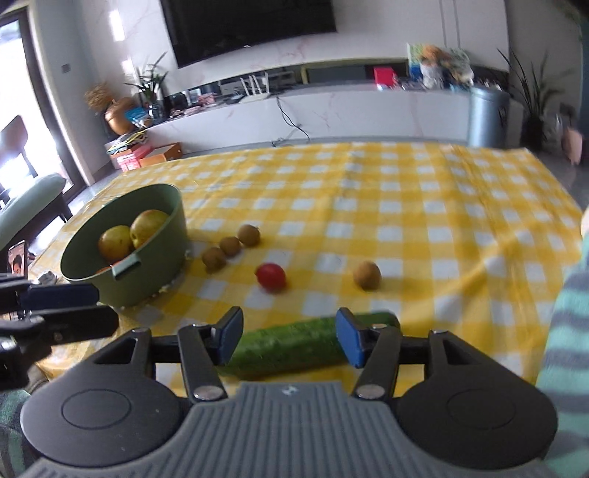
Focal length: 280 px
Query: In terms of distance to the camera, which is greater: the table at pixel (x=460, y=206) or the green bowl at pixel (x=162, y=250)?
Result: the table
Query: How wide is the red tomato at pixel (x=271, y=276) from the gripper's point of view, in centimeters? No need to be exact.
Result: about 3 cm
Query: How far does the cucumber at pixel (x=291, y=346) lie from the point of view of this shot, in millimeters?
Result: about 201 mm
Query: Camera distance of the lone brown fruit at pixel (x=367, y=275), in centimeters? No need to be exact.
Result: about 26 cm
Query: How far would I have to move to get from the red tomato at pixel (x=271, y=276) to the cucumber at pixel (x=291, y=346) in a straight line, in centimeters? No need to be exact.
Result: about 9 cm
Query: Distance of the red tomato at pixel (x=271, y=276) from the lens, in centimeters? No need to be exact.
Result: about 28 cm
